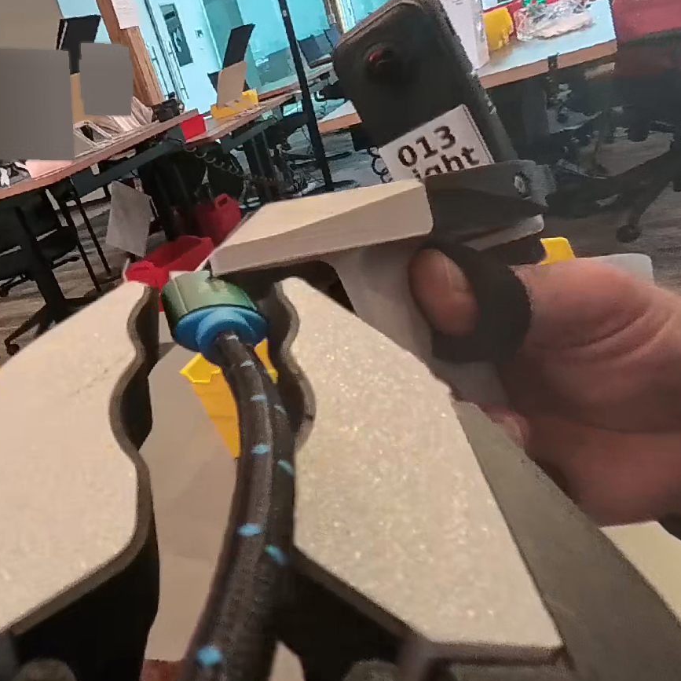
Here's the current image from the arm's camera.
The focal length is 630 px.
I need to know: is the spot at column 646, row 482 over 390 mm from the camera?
No

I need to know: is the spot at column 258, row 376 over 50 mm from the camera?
Yes

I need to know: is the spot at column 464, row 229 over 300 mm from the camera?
No

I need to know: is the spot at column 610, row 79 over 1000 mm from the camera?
Yes

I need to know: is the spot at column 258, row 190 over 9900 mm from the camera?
No

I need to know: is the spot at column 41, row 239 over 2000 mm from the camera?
Yes

